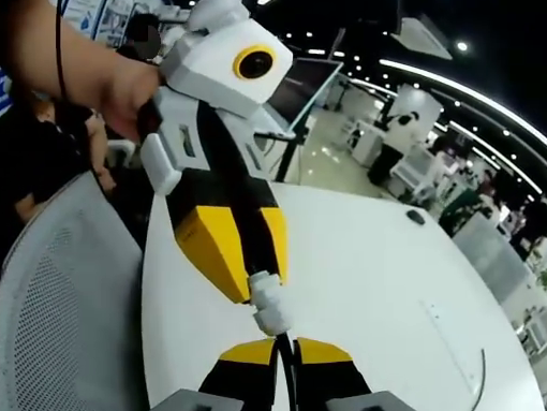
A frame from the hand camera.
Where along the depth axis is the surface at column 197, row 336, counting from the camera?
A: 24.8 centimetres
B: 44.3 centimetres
A
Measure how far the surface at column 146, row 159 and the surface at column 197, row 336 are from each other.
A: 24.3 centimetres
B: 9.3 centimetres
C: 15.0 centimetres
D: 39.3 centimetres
A
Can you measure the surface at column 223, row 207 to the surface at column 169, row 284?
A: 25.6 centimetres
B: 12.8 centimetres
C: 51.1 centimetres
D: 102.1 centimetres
A
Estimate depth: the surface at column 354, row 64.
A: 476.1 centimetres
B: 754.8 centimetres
A
